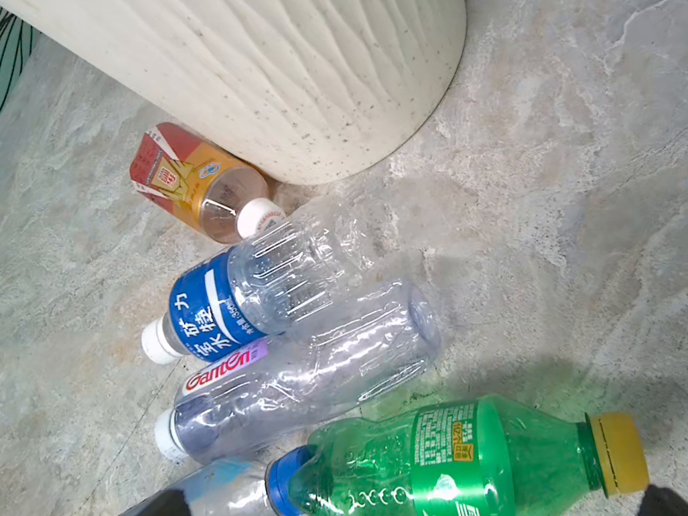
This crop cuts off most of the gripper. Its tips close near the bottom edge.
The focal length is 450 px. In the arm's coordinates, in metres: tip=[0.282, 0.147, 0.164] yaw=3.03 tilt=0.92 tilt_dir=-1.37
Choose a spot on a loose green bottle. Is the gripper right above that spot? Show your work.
Loose green bottle: pixel (446, 472)
Going straight down, the gripper lands at: (498, 486)
Offset right in the image ≈ -0.022 m
Offset up in the image ≈ 0.005 m
Image right, in the arm's axes = (cos(yaw), sin(yaw)) = (cos(3.03), sin(3.03)) = (-0.994, 0.111)
Image up, in the arm's axes = (-sin(yaw), cos(yaw)) = (-0.111, -0.994)
Move = offset right · image right + offset up · image up = -0.022 · (-0.994, 0.111) + 0.005 · (-0.111, -0.994) = (0.021, -0.007) m
New position = tip + move = (0.282, 0.147) + (0.021, -0.007) = (0.303, 0.140) m
Length of the move = √(0.021² + (-0.007)²) = 0.022 m
Lined up (within 0.02 m)? 0.022 ≥ 0.02, so no
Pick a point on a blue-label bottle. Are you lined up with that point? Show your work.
Blue-label bottle: pixel (238, 300)
Going straight down, the gripper lands at: (498, 486)
Offset right in the image ≈ -0.147 m
Offset up in the image ≈ 0.090 m
Image right, in the arm's axes = (cos(yaw), sin(yaw)) = (cos(3.03), sin(3.03)) = (-0.994, 0.111)
Image up, in the arm's axes = (-sin(yaw), cos(yaw)) = (-0.111, -0.994)
Move = offset right · image right + offset up · image up = -0.147 · (-0.994, 0.111) + 0.090 · (-0.111, -0.994) = (0.136, -0.106) m
New position = tip + move = (0.282, 0.147) + (0.136, -0.106) = (0.418, 0.041) m
Length of the move = √(0.136² + (-0.106)²) = 0.172 m
Lined up (within 0.02 m)? 0.172 ≥ 0.02, so no
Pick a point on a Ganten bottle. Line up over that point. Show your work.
Ganten bottle: pixel (307, 375)
Going straight down, the gripper lands at: (498, 486)
Offset right in the image ≈ -0.102 m
Offset up in the image ≈ 0.048 m
Image right, in the arm's axes = (cos(yaw), sin(yaw)) = (cos(3.03), sin(3.03)) = (-0.994, 0.111)
Image up, in the arm's axes = (-sin(yaw), cos(yaw)) = (-0.111, -0.994)
Move = offset right · image right + offset up · image up = -0.102 · (-0.994, 0.111) + 0.048 · (-0.111, -0.994) = (0.096, -0.059) m
New position = tip + move = (0.282, 0.147) + (0.096, -0.059) = (0.378, 0.088) m
Length of the move = √(0.096² + (-0.059)²) = 0.113 m
Already lined up (within 0.02 m)? 0.113 ≥ 0.02, so no
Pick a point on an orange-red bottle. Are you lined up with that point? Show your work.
Orange-red bottle: pixel (190, 181)
Going straight down, the gripper lands at: (498, 486)
Offset right in the image ≈ -0.201 m
Offset up in the image ≈ 0.176 m
Image right, in the arm's axes = (cos(yaw), sin(yaw)) = (cos(3.03), sin(3.03)) = (-0.994, 0.111)
Image up, in the arm's axes = (-sin(yaw), cos(yaw)) = (-0.111, -0.994)
Move = offset right · image right + offset up · image up = -0.201 · (-0.994, 0.111) + 0.176 · (-0.111, -0.994) = (0.180, -0.197) m
New position = tip + move = (0.282, 0.147) + (0.180, -0.197) = (0.462, -0.050) m
Length of the move = √(0.180² + (-0.197)²) = 0.267 m
Lined up (within 0.02 m)? 0.267 ≥ 0.02, so no
